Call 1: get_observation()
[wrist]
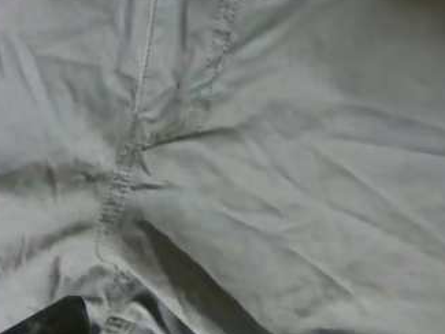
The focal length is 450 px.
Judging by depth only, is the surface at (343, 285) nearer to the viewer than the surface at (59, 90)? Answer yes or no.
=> yes
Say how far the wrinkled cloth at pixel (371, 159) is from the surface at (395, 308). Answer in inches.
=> It's about 3.1 inches.
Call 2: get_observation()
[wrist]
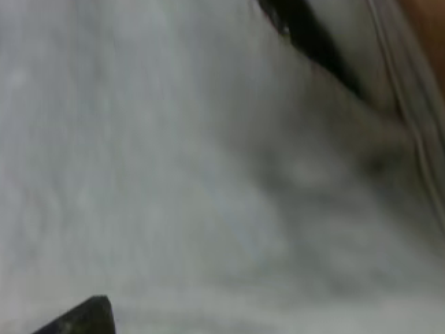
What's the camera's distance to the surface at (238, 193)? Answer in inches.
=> Roughly 6.7 inches from the viewpoint.
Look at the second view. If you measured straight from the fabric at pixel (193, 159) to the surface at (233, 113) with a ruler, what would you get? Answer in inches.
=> About 1.0 inches, straight-line.
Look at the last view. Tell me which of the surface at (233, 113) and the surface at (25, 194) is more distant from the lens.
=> I'd go with the surface at (25, 194).
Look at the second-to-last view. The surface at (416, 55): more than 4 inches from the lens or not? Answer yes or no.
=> yes
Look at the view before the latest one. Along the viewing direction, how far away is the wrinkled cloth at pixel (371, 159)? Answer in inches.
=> Its depth is about 8.5 inches.
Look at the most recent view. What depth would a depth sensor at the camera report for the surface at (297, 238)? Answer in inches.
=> Depth: 6.4 inches.
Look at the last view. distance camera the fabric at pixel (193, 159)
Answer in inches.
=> It's 7.0 inches away.
